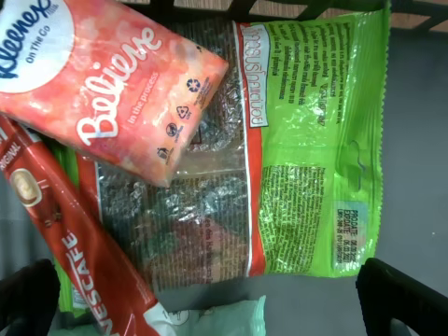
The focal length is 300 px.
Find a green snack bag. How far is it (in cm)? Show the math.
Location: (312, 140)
Edge pixels: (314, 20), (332, 276)
Size in the image = √((332 − 314)² + (276 − 20)²) = 257 px
True size ≈ 13.4 cm
Distance = focal length × true size ÷ size in the image = 300 × 13.4 ÷ 257 = 15.6 cm
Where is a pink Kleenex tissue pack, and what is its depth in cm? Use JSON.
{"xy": [97, 84], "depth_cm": 9.4}
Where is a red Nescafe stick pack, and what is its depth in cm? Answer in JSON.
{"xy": [60, 232], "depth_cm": 12.2}
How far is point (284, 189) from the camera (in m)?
0.149
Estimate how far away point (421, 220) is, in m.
0.214
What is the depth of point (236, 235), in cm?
14.3
